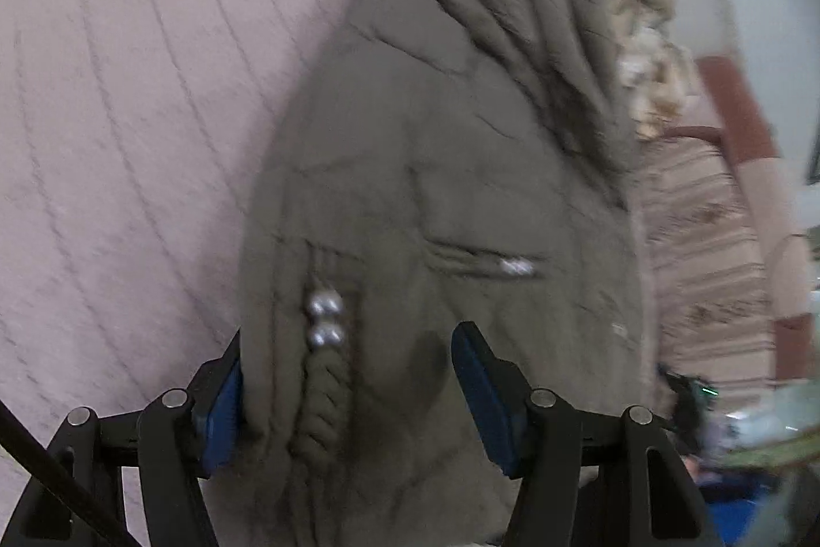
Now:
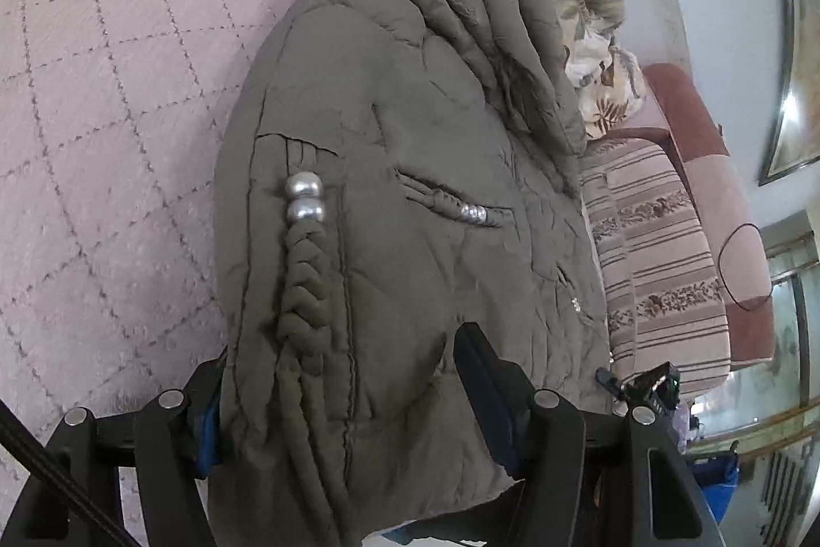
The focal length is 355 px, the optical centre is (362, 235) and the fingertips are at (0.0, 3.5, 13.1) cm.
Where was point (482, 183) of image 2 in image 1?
[526, 228]
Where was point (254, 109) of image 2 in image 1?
[276, 197]
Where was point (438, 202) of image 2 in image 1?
[477, 266]
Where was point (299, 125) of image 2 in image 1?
[322, 225]
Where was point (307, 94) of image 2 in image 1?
[339, 177]
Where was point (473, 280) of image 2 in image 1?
[508, 341]
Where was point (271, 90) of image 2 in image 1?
[294, 173]
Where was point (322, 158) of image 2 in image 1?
[344, 263]
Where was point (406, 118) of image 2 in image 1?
[446, 174]
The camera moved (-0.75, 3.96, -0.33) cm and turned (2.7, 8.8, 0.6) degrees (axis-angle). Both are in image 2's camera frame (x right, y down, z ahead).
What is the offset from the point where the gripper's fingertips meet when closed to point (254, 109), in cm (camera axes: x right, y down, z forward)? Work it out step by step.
In image 1: (276, 197)
Lens distortion: too large to triangulate
Estimated depth ~ 11.3 cm
Right of the camera ~ -3.7 cm
Down from the camera ~ -4.4 cm
From the fingertips = (right, down, depth) - fingertips = (-3.7, -4.4, 11.3) - (0.0, 3.5, 13.1) = (-3.7, -7.9, -1.8) cm
If I closed now, would that point be between the fingertips? no
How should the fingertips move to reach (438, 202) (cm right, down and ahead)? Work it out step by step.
In image 1: (477, 266)
Lens distortion: small
Corrected for the turn = (477, 266) rotated by (-2.7, -8.8, -0.6) degrees = (420, 281)
Shift in y = 281 - 202 = 79 px
Pixels from centre = 281 - 235 = 46 px
Depth = (focal length * move down - pixels from centre * move ahead) / shift = (355 * 3.96 - 46 * (-0.33)) / 79 = (1405.8 - (-15.18)) / 79 = 1420.98 / 79 = 18.0 cm
Right of the camera = (x - centre x) * depth / focal length = (438 - 362) * 18.0 / 355 = 3.9 cm
Down from the camera = (y - centre y) * depth / focal length = (202 - 235) * 18.0 / 355 = -1.7 cm
From the fingertips = (right, down, depth) - fingertips = (3.9, -1.7, 18.0) - (0.0, 3.5, 13.1) = (3.9, -5.2, 4.9) cm
If I closed now, would that point be between the fingertips? no
